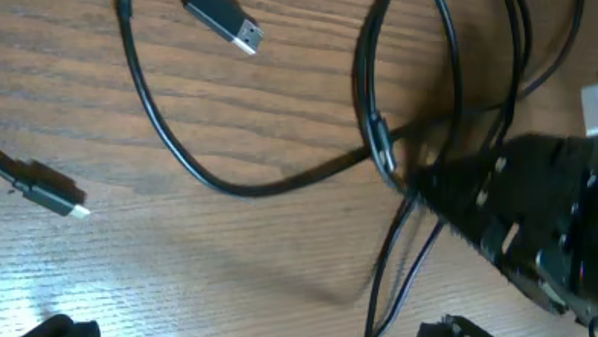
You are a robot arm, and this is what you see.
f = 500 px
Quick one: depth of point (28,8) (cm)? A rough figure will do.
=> Around 19 cm.
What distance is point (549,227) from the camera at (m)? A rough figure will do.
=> 0.23 m.
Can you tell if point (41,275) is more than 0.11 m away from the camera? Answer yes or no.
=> yes
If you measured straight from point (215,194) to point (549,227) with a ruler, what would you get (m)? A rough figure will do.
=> They're about 0.16 m apart.
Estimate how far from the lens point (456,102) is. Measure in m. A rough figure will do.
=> The depth is 0.33 m.
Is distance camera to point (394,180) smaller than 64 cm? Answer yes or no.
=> yes
